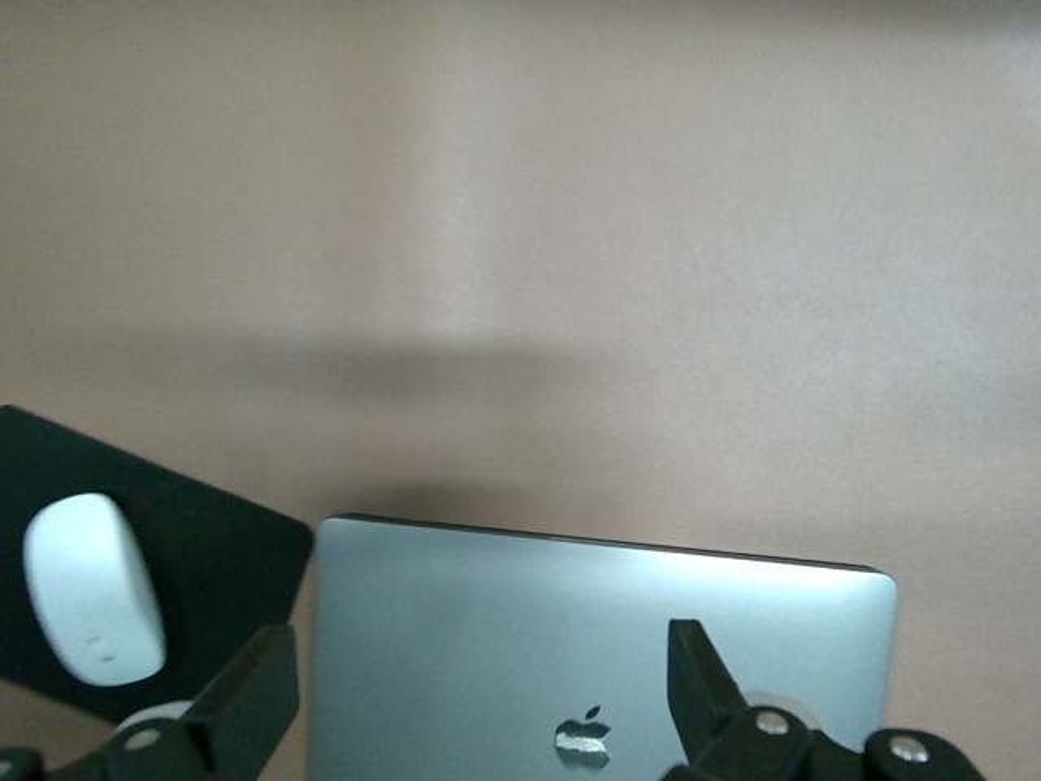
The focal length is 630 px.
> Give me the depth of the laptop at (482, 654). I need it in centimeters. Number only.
34.0
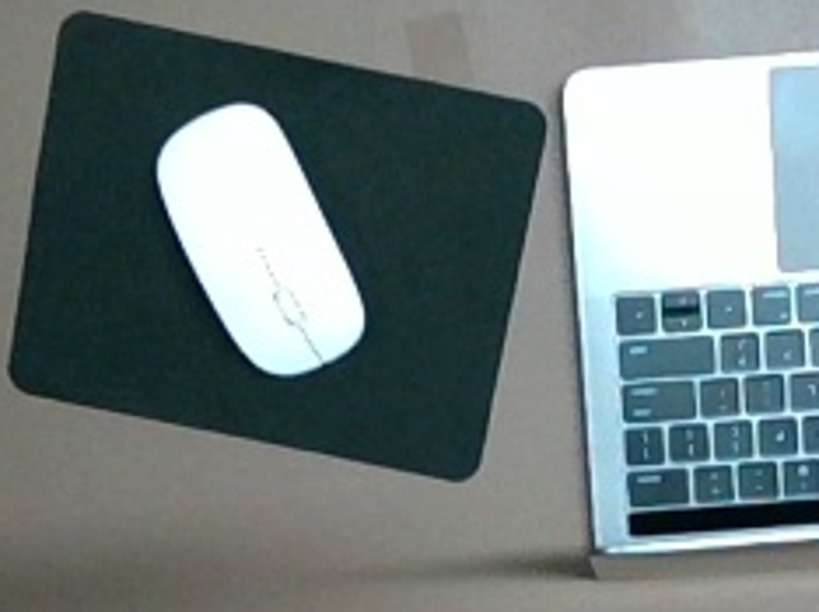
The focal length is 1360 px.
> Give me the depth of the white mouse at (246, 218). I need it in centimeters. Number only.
54.8
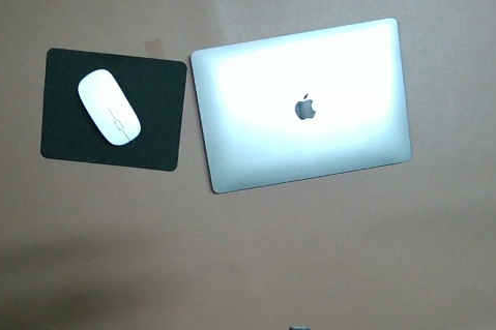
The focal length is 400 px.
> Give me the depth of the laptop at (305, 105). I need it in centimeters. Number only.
58.8
